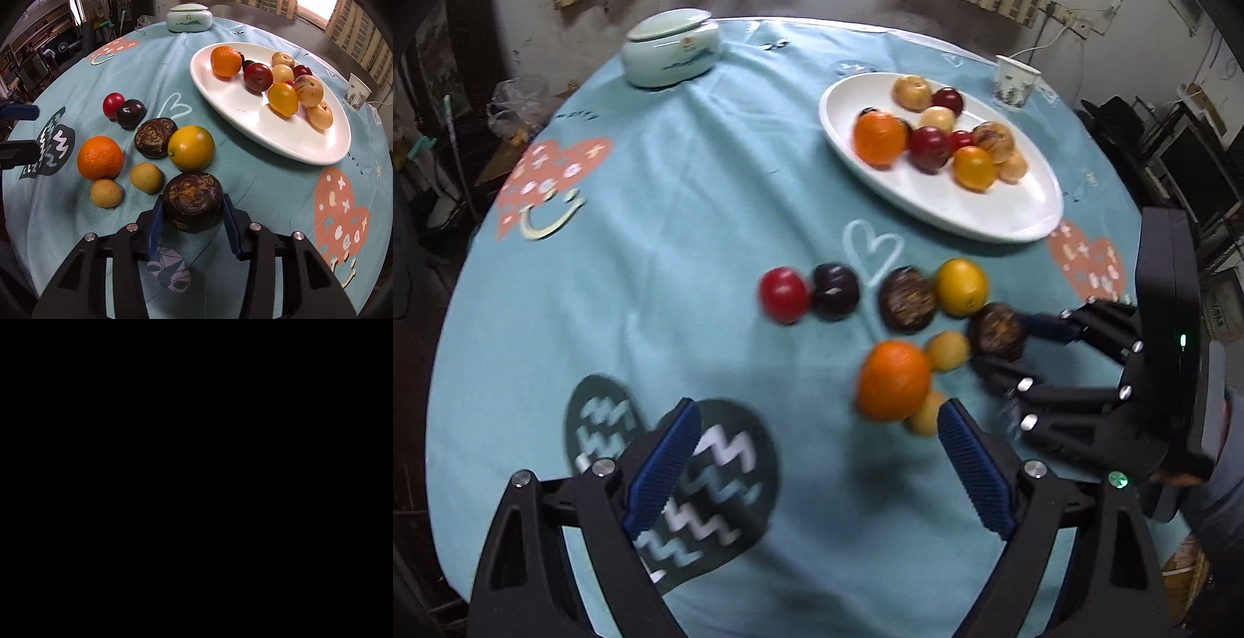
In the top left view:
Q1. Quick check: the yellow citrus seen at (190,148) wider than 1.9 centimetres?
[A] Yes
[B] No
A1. A

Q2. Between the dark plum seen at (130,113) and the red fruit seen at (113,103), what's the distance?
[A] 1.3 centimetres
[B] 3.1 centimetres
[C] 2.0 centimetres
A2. B

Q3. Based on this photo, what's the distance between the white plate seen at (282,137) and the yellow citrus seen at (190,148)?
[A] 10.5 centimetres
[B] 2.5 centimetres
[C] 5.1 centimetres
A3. A

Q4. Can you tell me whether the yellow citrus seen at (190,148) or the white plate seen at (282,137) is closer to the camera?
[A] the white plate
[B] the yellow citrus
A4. B

